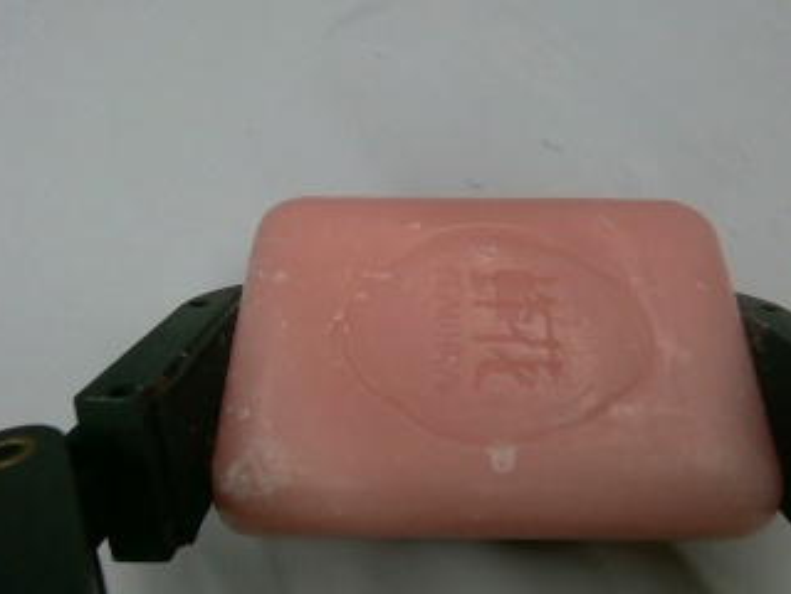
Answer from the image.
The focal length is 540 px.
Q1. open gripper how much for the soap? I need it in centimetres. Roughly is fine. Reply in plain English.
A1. I'd put it at 5cm.

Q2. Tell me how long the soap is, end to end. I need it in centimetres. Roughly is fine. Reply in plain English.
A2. I'd put the soap at 7cm.

